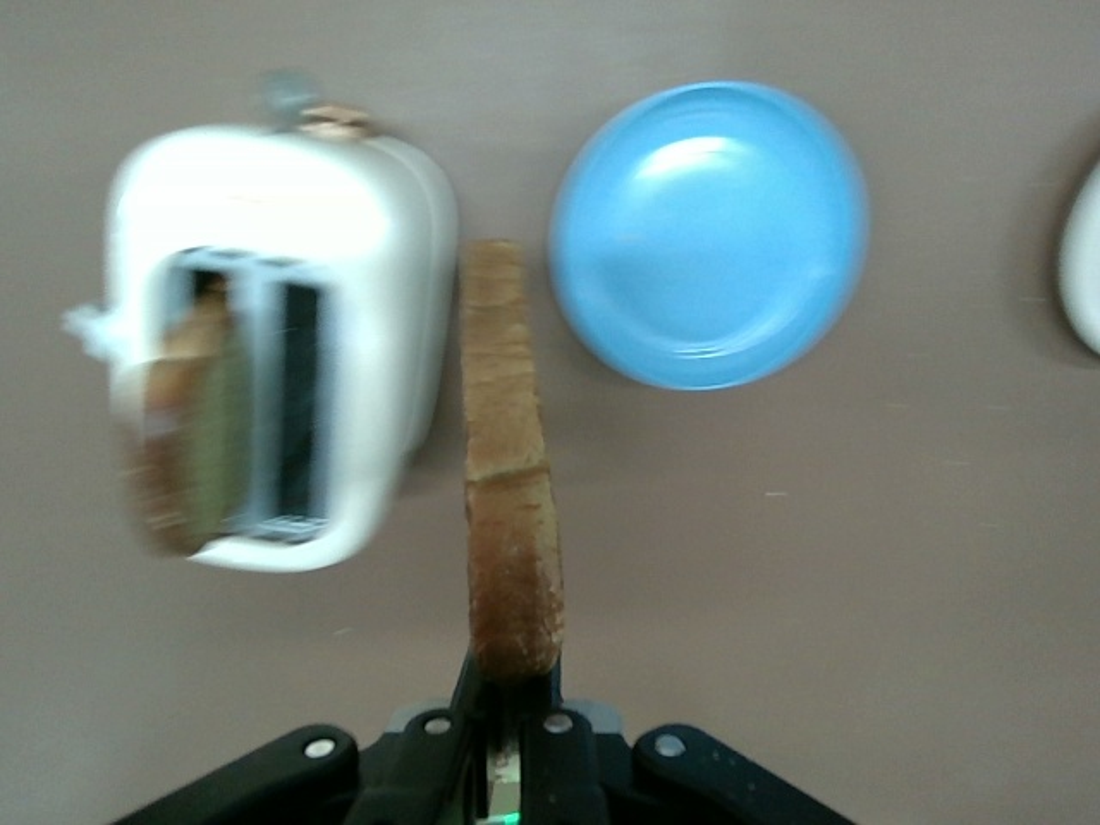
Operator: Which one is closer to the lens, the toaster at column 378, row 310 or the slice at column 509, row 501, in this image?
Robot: The slice
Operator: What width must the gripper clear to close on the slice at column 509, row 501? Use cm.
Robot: 1.6 cm
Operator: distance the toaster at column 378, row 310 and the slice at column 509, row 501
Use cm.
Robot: 21.5 cm
